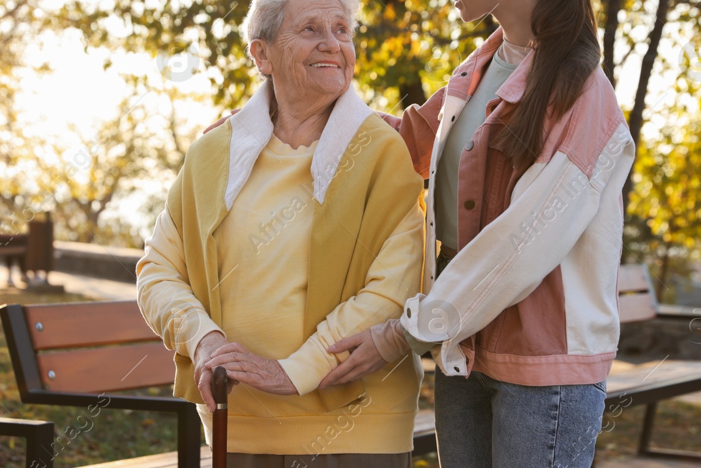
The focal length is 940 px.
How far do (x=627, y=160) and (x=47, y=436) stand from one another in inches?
72.3

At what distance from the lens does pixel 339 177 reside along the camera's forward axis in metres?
2.04

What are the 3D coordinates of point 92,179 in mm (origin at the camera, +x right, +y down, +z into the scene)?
(-2581, -546, 9302)

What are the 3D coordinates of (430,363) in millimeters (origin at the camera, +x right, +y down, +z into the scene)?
(701, 1131, 8372)

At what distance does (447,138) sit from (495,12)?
0.30 m

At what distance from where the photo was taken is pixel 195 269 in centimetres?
218

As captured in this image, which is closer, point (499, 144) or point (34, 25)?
point (499, 144)

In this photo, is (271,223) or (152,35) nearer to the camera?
(271,223)

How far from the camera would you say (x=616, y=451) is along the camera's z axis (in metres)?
5.88

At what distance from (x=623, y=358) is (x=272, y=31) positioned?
6.99 meters

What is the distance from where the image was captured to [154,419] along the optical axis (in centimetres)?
596

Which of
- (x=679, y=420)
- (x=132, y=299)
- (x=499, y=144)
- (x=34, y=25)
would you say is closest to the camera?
(x=499, y=144)

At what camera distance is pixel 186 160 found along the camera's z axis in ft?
7.19

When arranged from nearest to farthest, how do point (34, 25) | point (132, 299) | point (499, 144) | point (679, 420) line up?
1. point (499, 144)
2. point (132, 299)
3. point (679, 420)
4. point (34, 25)

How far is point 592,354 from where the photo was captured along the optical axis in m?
1.90

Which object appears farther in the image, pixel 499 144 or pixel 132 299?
pixel 132 299

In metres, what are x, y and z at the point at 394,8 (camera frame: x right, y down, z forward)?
(0.34, -1.72, 7.15)

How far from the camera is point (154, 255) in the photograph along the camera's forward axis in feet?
7.37

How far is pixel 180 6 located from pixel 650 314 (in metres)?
3.90

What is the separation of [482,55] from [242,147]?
589 mm

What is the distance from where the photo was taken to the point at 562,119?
6.09ft

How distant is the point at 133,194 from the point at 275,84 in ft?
81.1

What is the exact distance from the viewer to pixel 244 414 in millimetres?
2121
